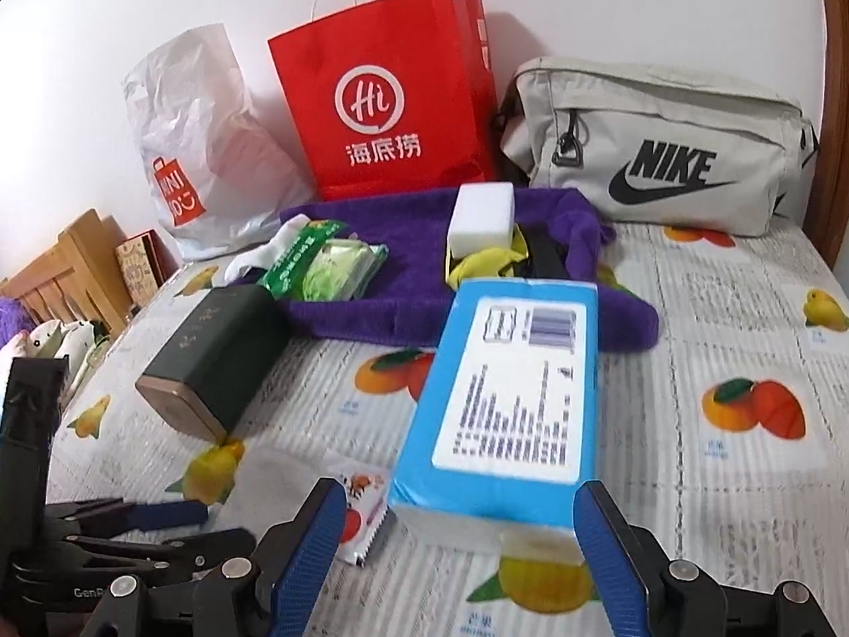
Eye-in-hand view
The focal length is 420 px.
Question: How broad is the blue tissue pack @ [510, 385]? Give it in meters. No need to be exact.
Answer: 0.09 m

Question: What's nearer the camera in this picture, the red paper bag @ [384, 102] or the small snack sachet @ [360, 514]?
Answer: The small snack sachet

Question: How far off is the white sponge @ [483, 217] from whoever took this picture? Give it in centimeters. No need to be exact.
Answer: 33 cm

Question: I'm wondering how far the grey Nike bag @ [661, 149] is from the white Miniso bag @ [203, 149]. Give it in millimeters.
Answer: 507 mm

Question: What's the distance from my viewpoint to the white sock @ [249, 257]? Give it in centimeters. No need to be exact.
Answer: 37 cm

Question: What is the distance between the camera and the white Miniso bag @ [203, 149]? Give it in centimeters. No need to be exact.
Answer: 37 cm

